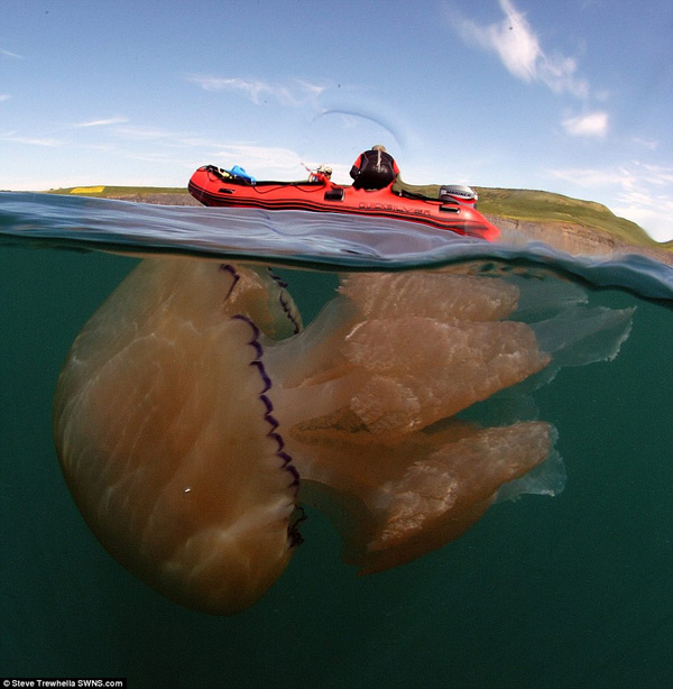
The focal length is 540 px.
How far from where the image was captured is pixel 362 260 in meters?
4.29

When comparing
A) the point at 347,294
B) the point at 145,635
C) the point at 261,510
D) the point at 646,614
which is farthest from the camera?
the point at 646,614

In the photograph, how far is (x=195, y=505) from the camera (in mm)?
2254

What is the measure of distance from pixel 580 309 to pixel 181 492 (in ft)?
8.11

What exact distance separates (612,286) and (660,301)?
3.45 feet

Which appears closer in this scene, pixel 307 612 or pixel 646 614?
pixel 307 612

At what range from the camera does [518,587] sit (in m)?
5.04

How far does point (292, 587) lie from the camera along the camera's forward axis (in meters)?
3.79

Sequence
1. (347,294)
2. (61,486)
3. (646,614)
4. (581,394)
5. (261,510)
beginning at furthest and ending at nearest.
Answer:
(581,394) > (646,614) > (61,486) > (347,294) > (261,510)

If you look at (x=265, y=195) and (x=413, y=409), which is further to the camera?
(x=265, y=195)

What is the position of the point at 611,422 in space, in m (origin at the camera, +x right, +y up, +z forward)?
(4.64, -1.31, 9.06)

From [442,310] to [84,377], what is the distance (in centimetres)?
177

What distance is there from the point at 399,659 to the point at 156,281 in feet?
10.2

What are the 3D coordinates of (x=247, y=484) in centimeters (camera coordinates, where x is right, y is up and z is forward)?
(-37, -58, 224)

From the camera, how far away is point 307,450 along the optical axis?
7.80 ft

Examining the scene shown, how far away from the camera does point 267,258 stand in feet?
14.6

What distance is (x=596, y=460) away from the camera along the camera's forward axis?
26.6ft

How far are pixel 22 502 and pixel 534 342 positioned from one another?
434 centimetres

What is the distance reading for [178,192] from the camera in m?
10.8

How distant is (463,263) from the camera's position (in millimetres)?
4184

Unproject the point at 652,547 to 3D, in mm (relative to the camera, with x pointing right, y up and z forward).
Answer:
(3741, -2399, 6371)

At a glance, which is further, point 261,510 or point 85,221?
point 85,221

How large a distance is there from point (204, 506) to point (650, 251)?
4.16 metres
